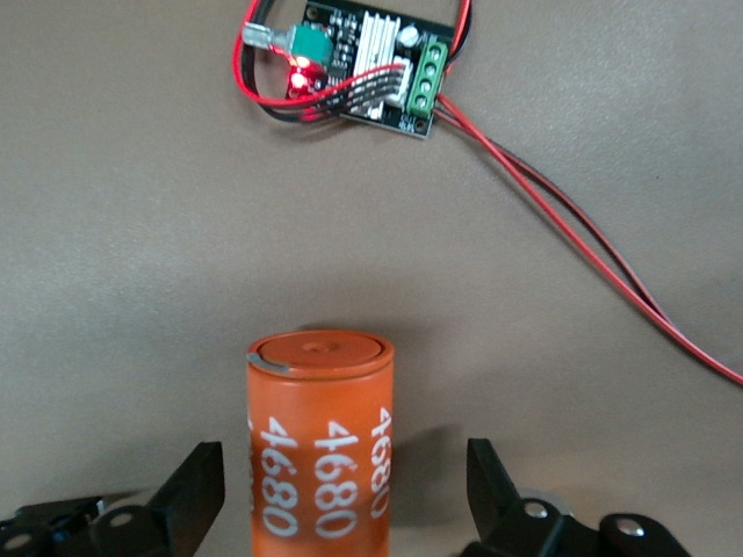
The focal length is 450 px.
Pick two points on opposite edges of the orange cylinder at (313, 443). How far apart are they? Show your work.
Physical size ≈ 4.1 cm
Edges: (251, 443), (390, 443)
Apparent size = 390 - 251 = 139 px
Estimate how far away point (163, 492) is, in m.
0.118
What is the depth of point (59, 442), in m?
0.172
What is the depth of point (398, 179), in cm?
15.3
